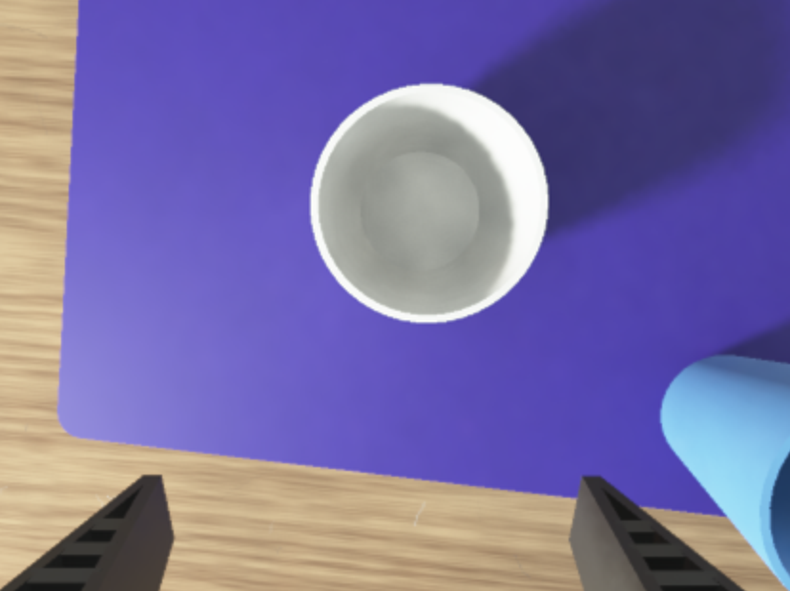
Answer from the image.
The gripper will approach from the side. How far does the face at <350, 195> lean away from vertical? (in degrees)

Roughly 17 deg

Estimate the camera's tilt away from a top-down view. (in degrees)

Roughly 6 deg

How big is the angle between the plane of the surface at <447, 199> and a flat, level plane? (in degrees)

Roughly 0 deg

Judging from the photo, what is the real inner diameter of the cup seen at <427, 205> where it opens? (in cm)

Roughly 8 cm

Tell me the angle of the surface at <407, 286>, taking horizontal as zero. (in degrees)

Roughly 76 deg

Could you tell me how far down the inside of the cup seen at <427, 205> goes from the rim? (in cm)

Roughly 7 cm

